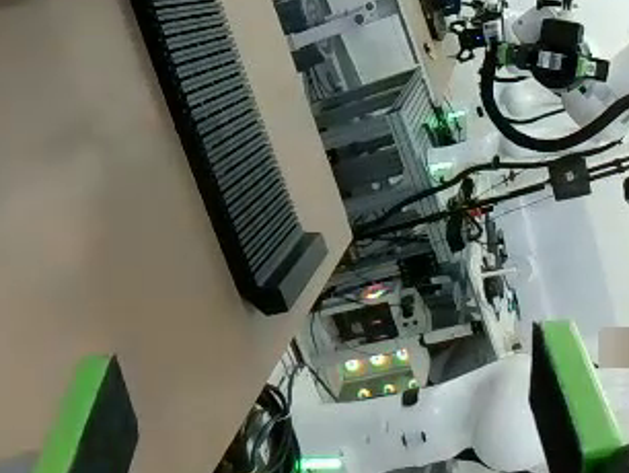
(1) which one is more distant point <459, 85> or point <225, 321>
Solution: point <459, 85>
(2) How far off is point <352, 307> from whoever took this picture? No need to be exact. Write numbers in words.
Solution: two hundred ninety-one centimetres
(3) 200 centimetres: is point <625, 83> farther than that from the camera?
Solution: no
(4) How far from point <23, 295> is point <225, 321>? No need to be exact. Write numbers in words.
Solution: twenty-nine centimetres
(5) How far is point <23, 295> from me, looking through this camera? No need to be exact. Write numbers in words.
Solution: fifty centimetres
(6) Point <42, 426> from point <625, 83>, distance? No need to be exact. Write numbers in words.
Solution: eighty-five centimetres
